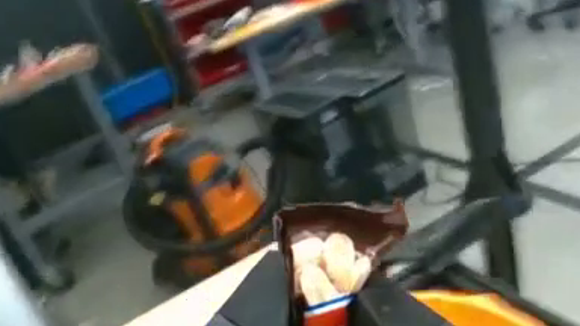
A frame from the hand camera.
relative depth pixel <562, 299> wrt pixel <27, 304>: -0.6 meters
